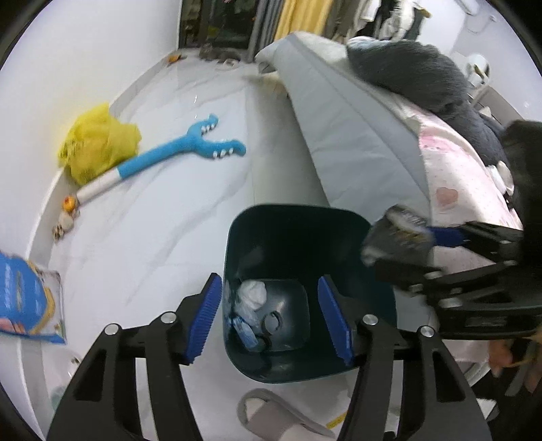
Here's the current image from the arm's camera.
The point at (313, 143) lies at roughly 0.50 m from the camera.
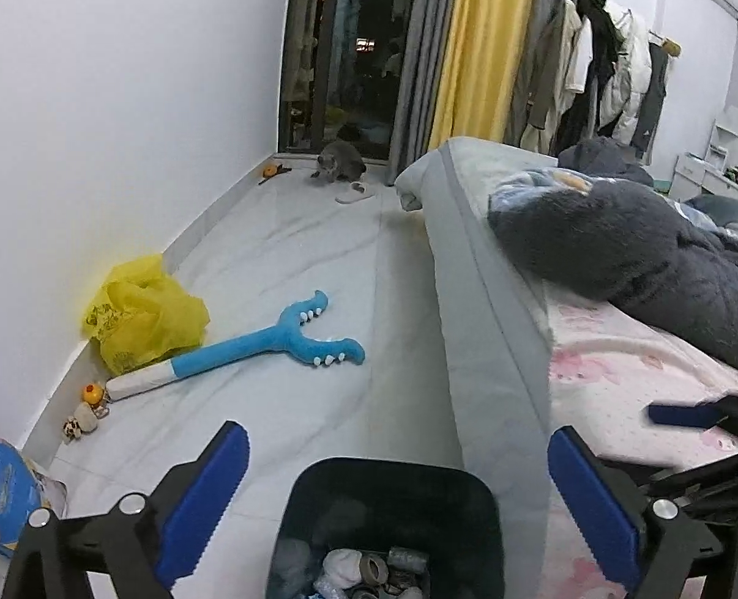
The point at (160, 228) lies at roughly 1.06 m from the camera.
